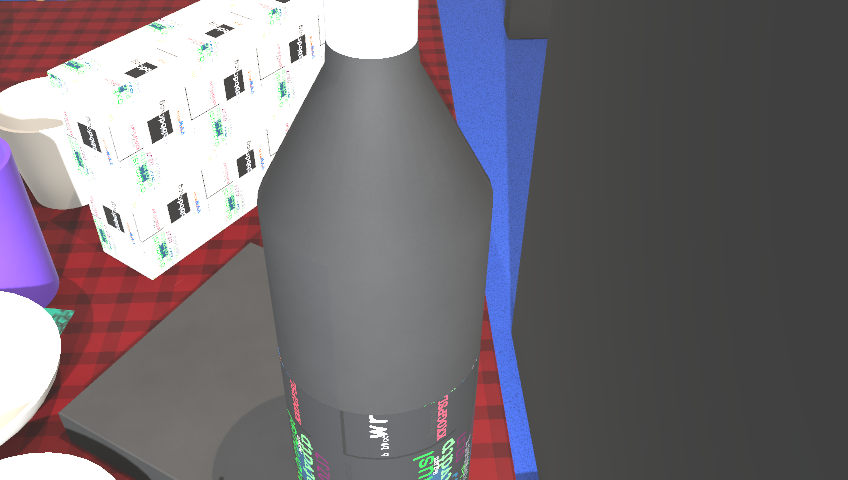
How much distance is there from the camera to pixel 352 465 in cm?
34.7

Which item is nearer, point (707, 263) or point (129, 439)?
point (129, 439)

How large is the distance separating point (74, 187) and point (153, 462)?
0.290m

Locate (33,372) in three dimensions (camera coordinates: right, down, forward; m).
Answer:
(-0.250, 0.085, 0.521)

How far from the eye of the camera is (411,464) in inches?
13.71

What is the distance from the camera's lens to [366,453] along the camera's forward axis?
13.36 inches

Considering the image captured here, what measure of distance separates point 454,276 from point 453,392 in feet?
0.220

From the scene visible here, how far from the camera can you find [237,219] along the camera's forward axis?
65.7cm

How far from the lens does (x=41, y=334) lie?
52.8 centimetres

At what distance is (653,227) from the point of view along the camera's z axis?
2.170 ft

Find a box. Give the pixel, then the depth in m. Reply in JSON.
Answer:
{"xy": [186, 120], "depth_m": 0.568}

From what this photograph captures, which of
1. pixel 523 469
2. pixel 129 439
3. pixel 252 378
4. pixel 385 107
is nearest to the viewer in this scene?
pixel 385 107

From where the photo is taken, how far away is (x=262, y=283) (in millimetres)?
560

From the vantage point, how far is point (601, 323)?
825mm

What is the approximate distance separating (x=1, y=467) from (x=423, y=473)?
0.806 ft

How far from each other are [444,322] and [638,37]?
468 millimetres

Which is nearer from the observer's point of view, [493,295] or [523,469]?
[523,469]

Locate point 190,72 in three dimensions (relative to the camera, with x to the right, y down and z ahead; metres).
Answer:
(-0.159, -0.114, 0.554)
